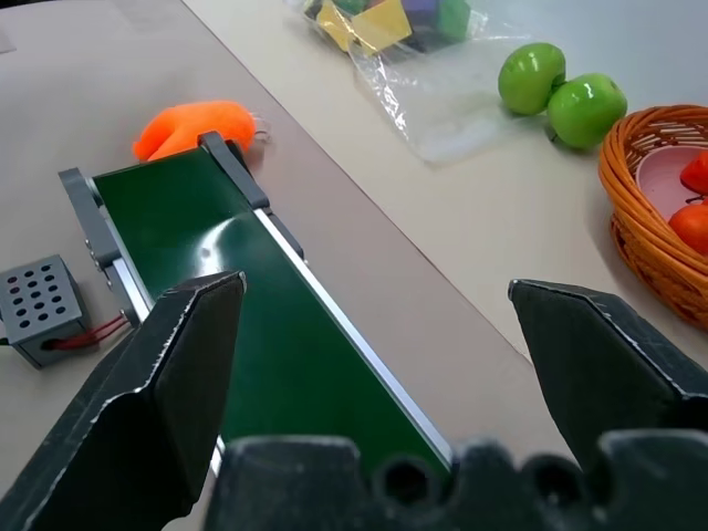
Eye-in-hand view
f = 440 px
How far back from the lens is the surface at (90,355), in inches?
approximately 10.8 inches

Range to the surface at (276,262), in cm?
approximately 25.9 centimeters

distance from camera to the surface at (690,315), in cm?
approximately 32.0 centimeters

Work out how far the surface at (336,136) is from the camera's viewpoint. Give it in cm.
approximately 45.3 centimeters

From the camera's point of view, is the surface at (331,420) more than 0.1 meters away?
yes

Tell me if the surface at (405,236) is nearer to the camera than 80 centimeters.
yes

